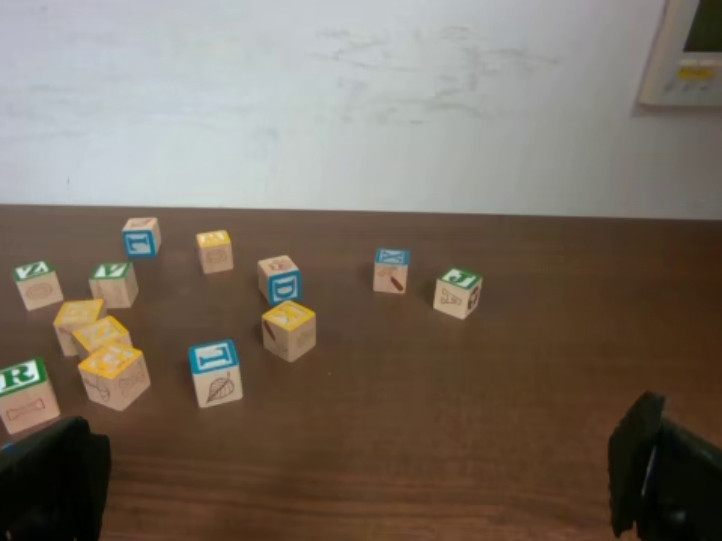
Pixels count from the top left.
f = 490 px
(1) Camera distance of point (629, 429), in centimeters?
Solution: I'd estimate 9.2 centimeters.
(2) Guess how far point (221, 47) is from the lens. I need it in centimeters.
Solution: Approximately 52.9 centimeters.
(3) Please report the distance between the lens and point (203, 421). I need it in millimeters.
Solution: Roughly 316 millimeters from the viewpoint.
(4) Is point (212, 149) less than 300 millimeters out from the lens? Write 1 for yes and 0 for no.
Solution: 0
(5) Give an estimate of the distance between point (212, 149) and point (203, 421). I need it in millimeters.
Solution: They're about 375 millimeters apart.
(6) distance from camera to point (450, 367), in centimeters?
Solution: Looks like 37.5 centimeters.
